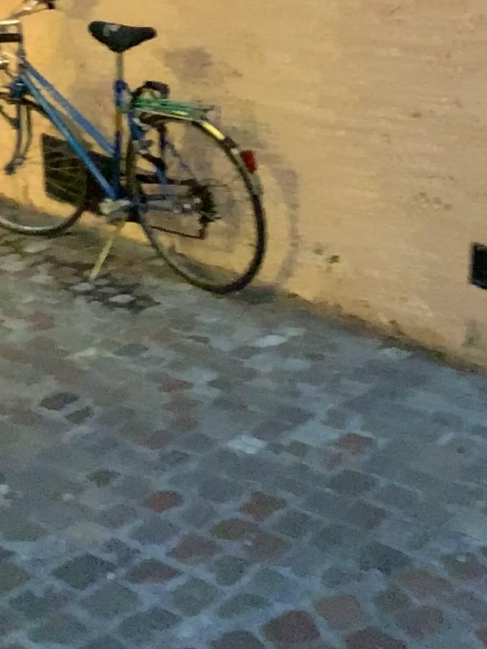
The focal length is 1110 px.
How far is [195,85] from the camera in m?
3.96

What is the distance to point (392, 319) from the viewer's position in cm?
348

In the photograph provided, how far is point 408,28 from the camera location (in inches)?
122

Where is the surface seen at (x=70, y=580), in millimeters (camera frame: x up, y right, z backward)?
(-500, -341, -2309)

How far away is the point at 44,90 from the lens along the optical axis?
170 inches

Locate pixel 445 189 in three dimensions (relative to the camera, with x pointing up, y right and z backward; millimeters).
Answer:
(388, 583, -3173)

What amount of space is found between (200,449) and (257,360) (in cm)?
56

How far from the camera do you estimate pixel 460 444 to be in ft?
9.25

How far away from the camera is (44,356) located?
348 cm

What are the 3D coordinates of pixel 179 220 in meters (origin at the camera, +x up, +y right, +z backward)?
(0.39, -0.24, -4.23)

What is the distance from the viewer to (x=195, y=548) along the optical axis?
7.91ft

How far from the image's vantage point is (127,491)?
2.65m

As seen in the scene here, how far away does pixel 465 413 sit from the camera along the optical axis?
299 centimetres
